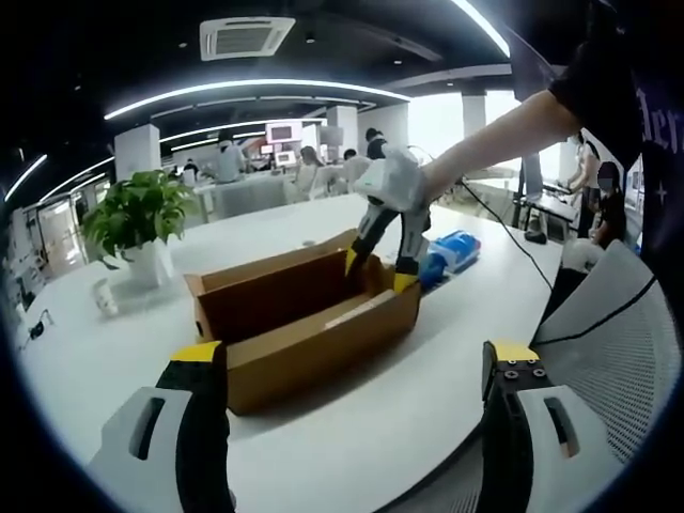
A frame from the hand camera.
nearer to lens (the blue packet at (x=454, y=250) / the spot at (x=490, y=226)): The blue packet at (x=454, y=250).
